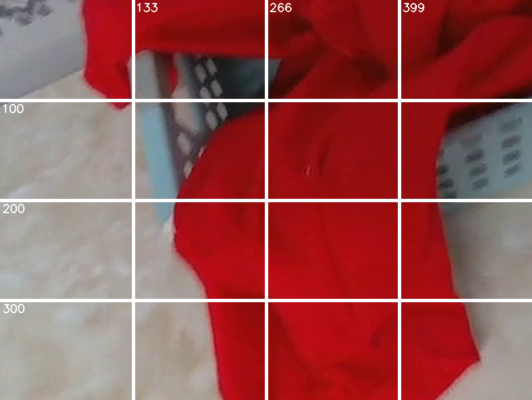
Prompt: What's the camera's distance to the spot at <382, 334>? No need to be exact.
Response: roughly 0.25 metres

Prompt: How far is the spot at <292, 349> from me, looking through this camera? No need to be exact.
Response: roughly 0.26 metres

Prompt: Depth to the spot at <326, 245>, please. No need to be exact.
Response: roughly 0.21 metres

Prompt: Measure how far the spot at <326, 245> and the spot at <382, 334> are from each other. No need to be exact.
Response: roughly 0.06 metres

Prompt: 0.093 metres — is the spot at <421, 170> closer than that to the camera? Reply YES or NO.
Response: NO

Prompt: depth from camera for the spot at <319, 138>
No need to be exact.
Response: roughly 0.23 metres

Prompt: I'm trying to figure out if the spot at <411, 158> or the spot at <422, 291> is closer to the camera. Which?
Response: the spot at <411, 158>

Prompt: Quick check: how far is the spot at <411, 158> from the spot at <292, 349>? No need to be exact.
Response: roughly 0.11 metres

